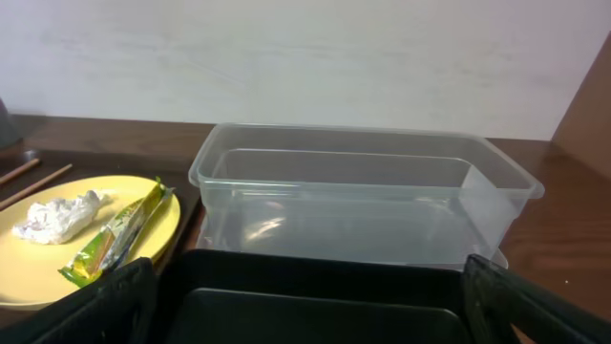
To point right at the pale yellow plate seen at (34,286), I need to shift 23.3 centimeters left and 13.0 centimeters down.
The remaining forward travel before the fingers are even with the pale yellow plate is 12.7 centimeters.
